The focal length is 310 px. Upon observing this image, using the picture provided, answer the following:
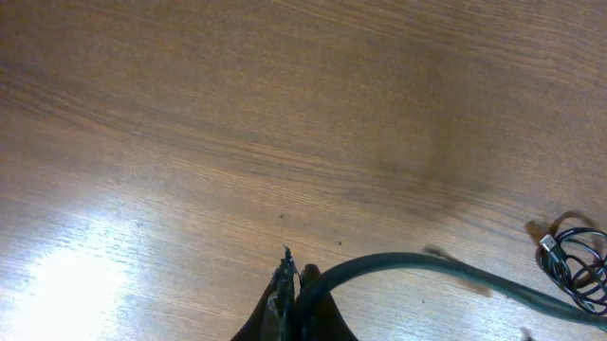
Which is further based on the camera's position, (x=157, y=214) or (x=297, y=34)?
(x=157, y=214)

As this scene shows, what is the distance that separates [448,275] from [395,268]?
0.190 feet

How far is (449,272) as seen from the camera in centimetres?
33.1

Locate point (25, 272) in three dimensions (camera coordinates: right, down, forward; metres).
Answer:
(-0.326, 0.118, 0.356)

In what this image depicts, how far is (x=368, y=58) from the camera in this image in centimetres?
30.6

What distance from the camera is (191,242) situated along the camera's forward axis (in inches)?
13.43

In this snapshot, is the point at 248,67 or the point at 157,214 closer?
the point at 248,67

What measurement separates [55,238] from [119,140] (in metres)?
0.140

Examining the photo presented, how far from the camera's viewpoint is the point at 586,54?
295mm

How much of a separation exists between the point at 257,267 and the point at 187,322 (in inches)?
4.30

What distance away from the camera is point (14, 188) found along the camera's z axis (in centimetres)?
34.3

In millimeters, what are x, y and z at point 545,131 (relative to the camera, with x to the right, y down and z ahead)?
(243, -40, 307)

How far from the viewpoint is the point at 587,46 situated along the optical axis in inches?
11.59

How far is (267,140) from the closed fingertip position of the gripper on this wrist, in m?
0.239

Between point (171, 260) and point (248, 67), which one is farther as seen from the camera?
point (171, 260)

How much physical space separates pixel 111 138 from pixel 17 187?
0.415 ft

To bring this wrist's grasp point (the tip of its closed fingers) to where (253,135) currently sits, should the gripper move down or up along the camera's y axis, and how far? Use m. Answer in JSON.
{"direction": "up", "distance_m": 0.070}

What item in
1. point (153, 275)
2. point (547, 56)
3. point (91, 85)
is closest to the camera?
point (547, 56)

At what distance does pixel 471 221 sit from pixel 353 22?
238 mm

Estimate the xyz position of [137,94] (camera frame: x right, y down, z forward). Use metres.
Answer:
(-0.176, -0.081, 0.322)

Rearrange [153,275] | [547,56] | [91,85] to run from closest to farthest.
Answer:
1. [547,56]
2. [91,85]
3. [153,275]

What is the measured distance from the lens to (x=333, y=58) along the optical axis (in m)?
0.308

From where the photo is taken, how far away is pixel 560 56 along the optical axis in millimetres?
297

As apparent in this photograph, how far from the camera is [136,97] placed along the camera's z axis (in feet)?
1.058

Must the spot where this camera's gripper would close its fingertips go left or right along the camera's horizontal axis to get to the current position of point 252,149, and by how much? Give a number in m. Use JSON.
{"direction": "left", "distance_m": 0.053}

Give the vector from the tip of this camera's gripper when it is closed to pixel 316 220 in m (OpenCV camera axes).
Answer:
(0.014, 0.019, 0.235)

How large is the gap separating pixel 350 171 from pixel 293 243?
10.0 centimetres
